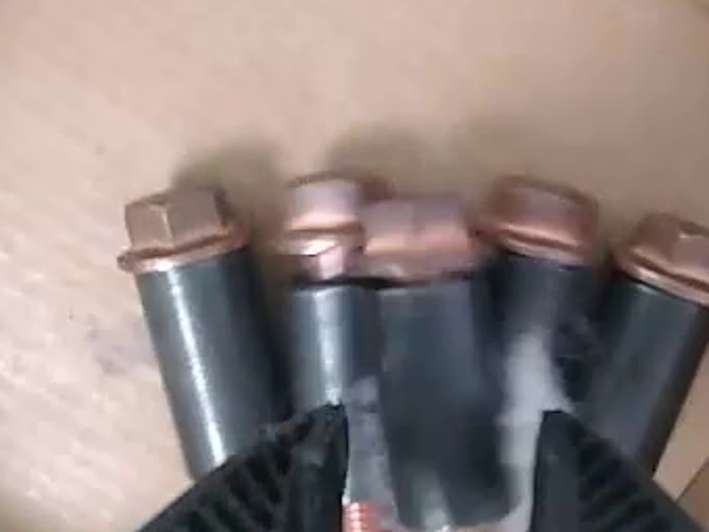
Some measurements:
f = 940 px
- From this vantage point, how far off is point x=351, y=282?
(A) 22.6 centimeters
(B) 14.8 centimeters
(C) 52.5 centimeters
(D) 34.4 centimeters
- (B)
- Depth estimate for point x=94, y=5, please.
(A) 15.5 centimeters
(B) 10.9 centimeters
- (A)
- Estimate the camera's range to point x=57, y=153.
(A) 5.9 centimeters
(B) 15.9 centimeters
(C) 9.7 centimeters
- (B)
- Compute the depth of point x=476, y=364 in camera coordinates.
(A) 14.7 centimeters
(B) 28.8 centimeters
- (A)
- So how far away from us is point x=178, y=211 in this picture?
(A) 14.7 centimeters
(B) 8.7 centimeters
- (A)
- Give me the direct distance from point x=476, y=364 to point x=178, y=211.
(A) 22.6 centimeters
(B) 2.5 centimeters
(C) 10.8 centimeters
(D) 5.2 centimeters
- (D)
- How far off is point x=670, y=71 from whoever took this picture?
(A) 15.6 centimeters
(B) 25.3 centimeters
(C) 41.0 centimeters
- (A)
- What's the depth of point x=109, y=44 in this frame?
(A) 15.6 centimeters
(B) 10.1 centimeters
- (A)
